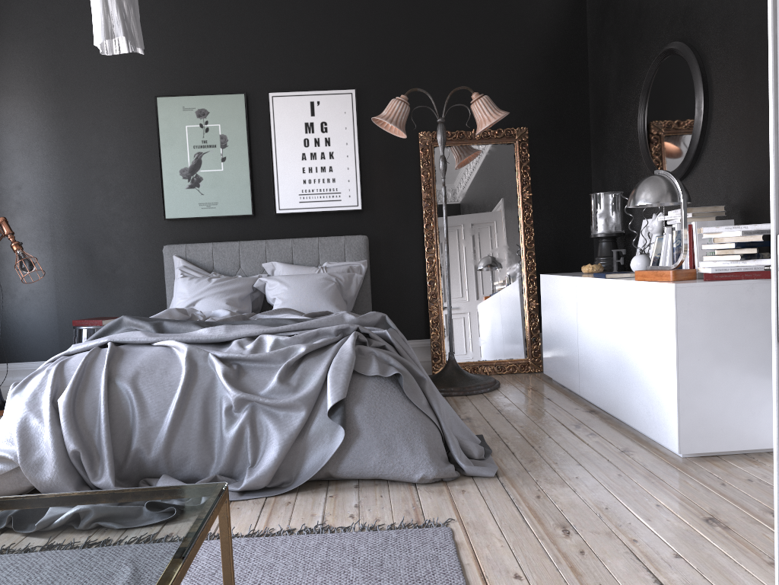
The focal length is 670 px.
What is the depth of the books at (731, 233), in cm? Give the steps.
Endpoints: (701, 234), (770, 231)
Actual span ≈ 34.9 cm
Span in pixels = √((770 − 701)² + (234 − 231)²) = 69 px
Depth = focal length × actual span / span in pixels = 670 × 34.9 / 69 = 338.9 cm
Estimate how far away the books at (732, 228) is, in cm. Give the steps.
Endpoints: (699, 228), (771, 228)
Actual span ≈ 36.7 cm
Span in pixels = 771 − 699 = 72 px
Depth = focal length × actual span / span in pixels = 670 × 36.7 / 72 = 341.5 cm
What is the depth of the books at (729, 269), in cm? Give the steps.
Endpoints: (698, 270), (770, 267)
Actual span ≈ 36.5 cm
Span in pixels = √((770 − 698)² + (270 − 267)²) = 72 px
Depth = focal length × actual span / span in pixels = 670 × 36.5 / 72 = 339.7 cm
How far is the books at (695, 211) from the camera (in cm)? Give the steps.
Endpoints: (668, 211), (724, 210)
Actual span ≈ 32.8 cm
Span in pixels = √((724 − 668)² + (211 − 210)²) = 56 px
Depth = focal length × actual span / span in pixels = 670 × 32.8 / 56 = 392.4 cm
